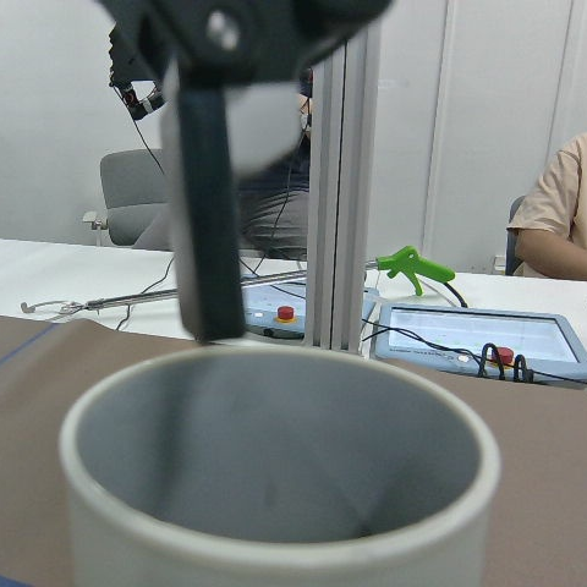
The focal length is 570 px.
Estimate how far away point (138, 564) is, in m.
0.092
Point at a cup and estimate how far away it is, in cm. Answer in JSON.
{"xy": [224, 465], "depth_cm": 15.1}
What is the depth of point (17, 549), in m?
0.422
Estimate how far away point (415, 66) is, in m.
2.225
